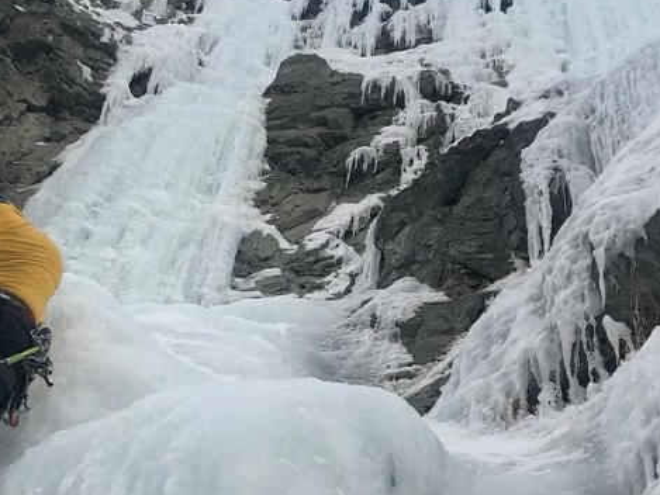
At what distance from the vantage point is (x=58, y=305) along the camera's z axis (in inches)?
211

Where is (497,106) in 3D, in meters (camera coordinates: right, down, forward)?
(4.15, -3.46, 22.46)

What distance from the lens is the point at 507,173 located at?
13.6 meters

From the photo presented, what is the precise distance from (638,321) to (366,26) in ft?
80.4

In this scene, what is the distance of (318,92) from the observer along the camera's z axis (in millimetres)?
25469

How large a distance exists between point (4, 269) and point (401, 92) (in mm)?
20772

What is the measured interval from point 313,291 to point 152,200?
537 cm

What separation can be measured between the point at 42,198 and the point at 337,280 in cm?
731

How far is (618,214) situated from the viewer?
8.24 meters

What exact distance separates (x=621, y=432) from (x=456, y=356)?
16.8 ft

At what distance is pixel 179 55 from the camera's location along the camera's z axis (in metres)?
27.8

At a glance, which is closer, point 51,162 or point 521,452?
point 521,452

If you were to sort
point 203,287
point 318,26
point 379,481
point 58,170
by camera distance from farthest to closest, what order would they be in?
point 318,26 → point 58,170 → point 203,287 → point 379,481

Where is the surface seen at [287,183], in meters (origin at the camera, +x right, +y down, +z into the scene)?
(-1.03, -1.54, 22.21)

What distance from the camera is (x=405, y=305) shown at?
13.1m

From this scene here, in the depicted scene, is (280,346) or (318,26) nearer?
(280,346)

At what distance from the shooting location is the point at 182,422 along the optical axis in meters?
3.73

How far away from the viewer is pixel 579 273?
27.4ft

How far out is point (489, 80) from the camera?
2458 centimetres

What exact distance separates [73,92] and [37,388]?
69.6 ft

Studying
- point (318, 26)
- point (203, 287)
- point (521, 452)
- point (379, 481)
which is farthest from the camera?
point (318, 26)

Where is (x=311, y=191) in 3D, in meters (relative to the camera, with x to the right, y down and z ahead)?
(-0.44, -1.30, 21.76)

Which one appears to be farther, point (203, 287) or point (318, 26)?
point (318, 26)
